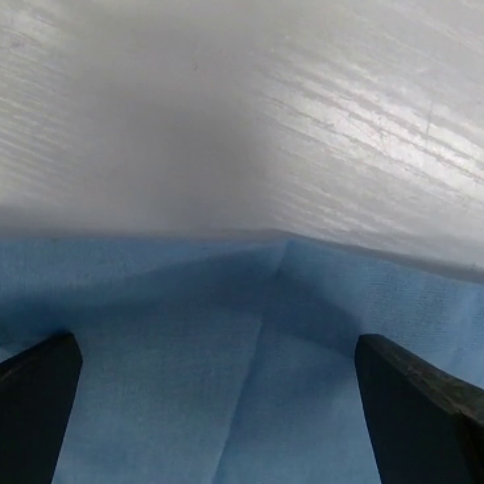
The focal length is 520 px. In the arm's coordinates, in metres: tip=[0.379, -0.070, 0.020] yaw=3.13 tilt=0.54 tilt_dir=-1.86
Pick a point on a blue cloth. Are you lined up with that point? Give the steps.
Blue cloth: pixel (245, 334)
Going straight down, the gripper lands at: (214, 341)
Offset right in the picture ~ 0.009 m
Offset up in the picture ~ 0.002 m
Picture right, in the arm's axes = (cos(yaw), sin(yaw)) = (cos(3.13), sin(3.13)) = (-1.000, 0.012)
Picture up, in the arm's axes = (-sin(yaw), cos(yaw)) = (-0.012, -1.000)
Move = offset right * picture right + offset up * picture up = 0.009 * (-1.000, 0.012) + 0.002 * (-0.012, -1.000) = (-0.009, -0.002) m
Goal = tip + move = (0.379, -0.070) + (-0.009, -0.002) = (0.370, -0.072) m
Distance to move = sqrt((-0.009)**2 + (-0.002)**2) = 0.009 m
Lined up (within 0.02 m)? 0.009 < 0.02, so yes
